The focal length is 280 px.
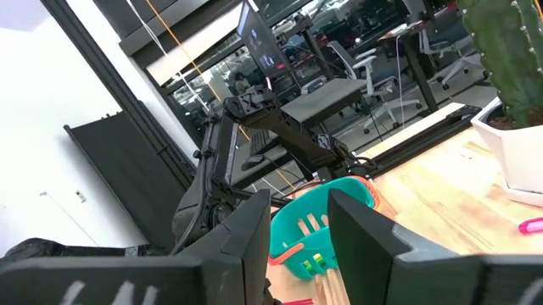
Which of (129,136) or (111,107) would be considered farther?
(111,107)

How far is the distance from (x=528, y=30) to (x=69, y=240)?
3.273m

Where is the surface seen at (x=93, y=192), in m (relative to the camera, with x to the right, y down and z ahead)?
(-1.932, 0.429, 2.879)

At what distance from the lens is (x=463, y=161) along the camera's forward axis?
58.3cm

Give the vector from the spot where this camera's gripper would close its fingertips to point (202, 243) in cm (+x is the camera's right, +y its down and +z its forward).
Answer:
(-2.8, 0.3, -4.5)

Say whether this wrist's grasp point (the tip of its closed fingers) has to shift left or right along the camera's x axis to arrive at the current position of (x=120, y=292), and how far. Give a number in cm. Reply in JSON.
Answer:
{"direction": "left", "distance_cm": 3.1}

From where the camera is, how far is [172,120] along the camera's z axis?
363.4cm

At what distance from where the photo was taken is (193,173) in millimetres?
727

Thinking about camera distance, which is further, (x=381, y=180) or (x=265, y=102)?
(x=381, y=180)

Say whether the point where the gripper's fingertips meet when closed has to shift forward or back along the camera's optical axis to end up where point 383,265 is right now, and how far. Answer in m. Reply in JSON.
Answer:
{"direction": "back", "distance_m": 0.046}

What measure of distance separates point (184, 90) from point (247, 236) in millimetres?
3863

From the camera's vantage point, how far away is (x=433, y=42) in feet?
10.050

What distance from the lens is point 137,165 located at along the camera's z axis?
121.30 inches

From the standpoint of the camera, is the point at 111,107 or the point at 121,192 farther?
the point at 111,107

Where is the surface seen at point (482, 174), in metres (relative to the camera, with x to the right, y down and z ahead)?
(0.393, 0.044, 0.521)

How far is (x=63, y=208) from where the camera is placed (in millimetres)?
2579

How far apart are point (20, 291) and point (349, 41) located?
3.843 m

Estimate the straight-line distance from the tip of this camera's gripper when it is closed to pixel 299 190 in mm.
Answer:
814

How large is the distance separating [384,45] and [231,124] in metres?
2.898

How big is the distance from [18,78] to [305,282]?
352.6 centimetres

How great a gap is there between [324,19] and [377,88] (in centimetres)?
112.6

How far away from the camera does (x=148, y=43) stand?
3.468 m

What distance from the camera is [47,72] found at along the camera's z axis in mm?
2943

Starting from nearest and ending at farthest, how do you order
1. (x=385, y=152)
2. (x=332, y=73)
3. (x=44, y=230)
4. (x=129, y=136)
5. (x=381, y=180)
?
(x=381, y=180)
(x=385, y=152)
(x=332, y=73)
(x=44, y=230)
(x=129, y=136)

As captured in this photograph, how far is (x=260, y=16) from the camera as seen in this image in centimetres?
105.9

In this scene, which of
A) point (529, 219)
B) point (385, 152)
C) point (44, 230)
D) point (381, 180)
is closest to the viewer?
point (529, 219)

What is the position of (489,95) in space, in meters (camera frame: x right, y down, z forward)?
(1.945, -0.519, 2.486)
